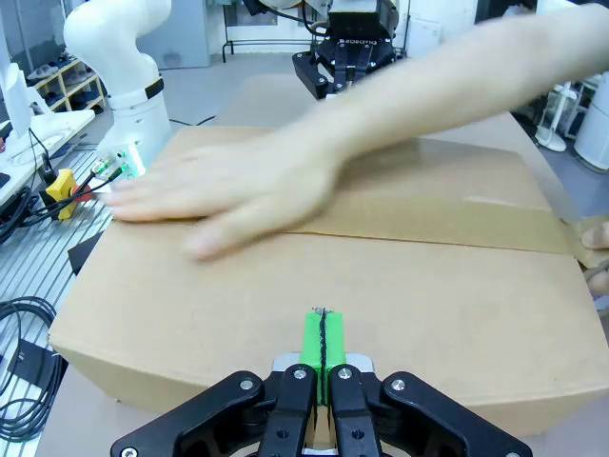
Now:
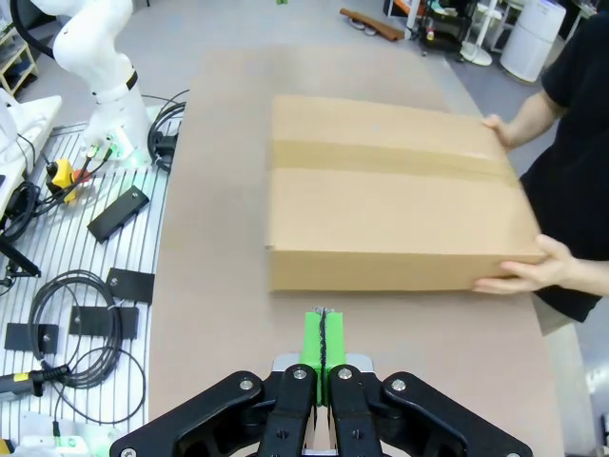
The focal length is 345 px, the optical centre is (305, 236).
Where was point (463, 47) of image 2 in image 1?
[538, 131]
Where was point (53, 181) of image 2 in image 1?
[47, 190]
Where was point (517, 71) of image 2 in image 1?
[591, 158]
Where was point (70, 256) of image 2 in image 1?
[42, 280]
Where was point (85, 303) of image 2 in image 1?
[36, 339]
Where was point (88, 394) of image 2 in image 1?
[7, 448]
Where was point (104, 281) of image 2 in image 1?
hidden
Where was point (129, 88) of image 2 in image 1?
[149, 96]
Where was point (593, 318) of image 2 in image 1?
out of view
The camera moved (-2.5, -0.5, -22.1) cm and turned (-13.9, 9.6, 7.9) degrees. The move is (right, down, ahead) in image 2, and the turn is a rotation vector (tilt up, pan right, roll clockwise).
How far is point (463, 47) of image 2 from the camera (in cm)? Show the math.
Match in image 1: (538, 131)
Lens distortion: too large to triangulate
Estimated depth ≈ 260.0 cm
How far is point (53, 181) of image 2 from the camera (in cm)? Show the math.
Match in image 1: (47, 190)
Lens distortion: too large to triangulate
Estimated depth ≈ 64.5 cm
